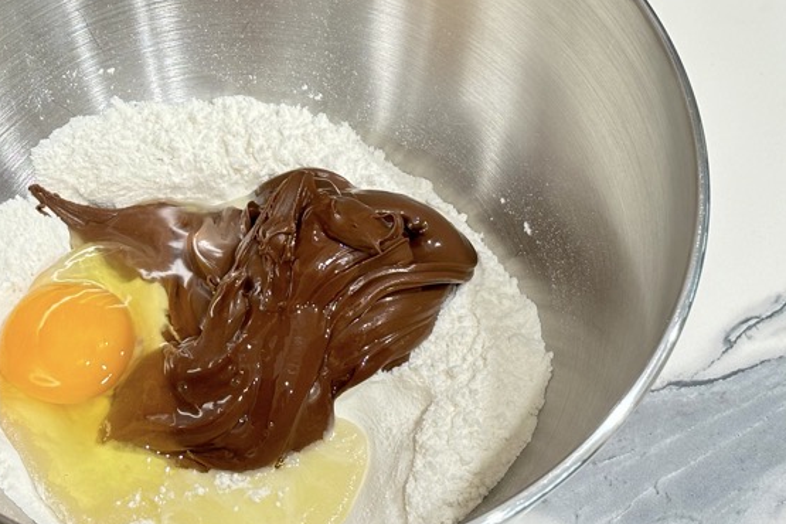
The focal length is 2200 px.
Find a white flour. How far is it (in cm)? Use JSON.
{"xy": [215, 167], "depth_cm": 62.6}
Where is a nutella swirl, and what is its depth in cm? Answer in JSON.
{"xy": [271, 309], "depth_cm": 56.9}
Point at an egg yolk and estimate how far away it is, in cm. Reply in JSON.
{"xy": [65, 343], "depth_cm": 57.7}
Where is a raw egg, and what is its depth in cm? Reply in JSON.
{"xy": [131, 477], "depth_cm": 56.0}
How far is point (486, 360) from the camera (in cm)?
57.7
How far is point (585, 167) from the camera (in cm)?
59.0
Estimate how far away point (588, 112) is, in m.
0.587
